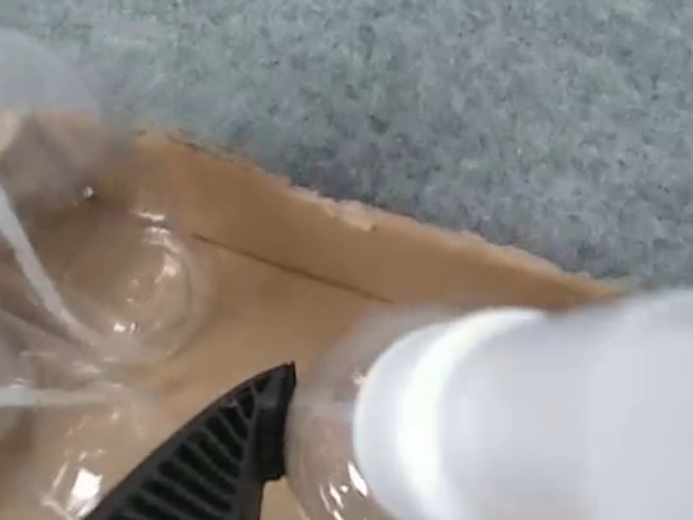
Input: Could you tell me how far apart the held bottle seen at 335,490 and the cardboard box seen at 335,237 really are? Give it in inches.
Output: 2.7 in
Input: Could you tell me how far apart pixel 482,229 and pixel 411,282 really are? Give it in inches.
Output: 1.5 in
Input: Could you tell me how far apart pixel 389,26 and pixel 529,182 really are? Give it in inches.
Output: 2.6 in
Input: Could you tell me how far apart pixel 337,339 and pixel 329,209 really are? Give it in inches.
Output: 1.9 in
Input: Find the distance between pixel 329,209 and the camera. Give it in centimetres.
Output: 15.1 cm
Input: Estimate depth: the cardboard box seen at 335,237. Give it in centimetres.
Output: 16.2 cm
